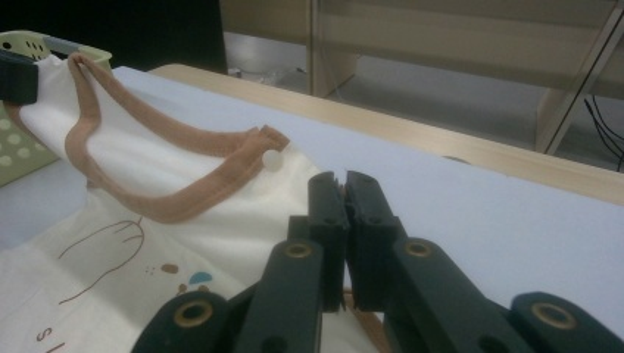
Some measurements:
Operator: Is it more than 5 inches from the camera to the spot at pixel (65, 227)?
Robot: yes
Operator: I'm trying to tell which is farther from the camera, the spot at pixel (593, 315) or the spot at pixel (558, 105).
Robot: spot at pixel (558, 105)
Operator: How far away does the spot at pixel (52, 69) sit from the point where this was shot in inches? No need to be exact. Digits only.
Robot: 7
